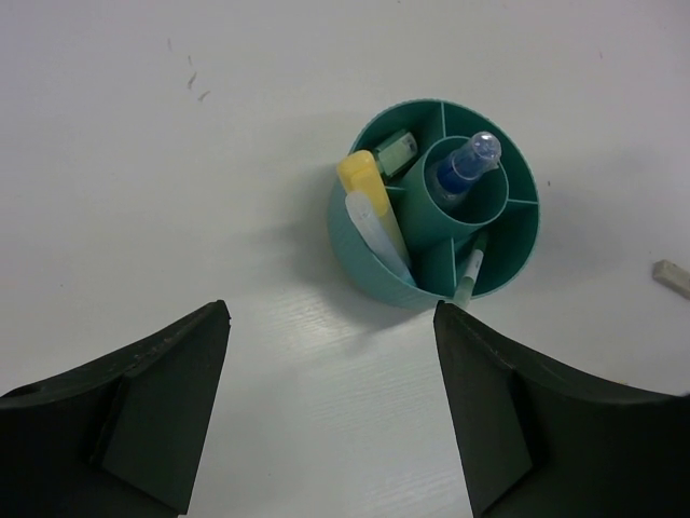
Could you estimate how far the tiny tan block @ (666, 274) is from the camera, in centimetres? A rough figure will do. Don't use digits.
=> Forty-four centimetres.
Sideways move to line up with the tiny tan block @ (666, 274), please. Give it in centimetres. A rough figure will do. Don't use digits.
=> Right thirty-four centimetres.
